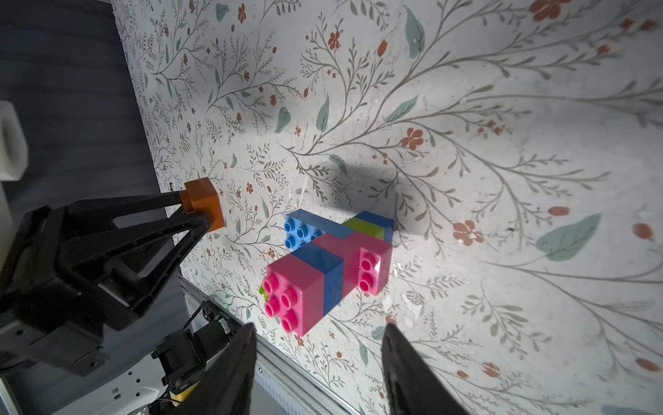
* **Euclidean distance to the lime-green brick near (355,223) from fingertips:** 11.0 centimeters
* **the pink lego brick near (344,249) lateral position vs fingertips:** right: 1.4 centimeters
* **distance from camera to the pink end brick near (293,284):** 12.7 centimeters
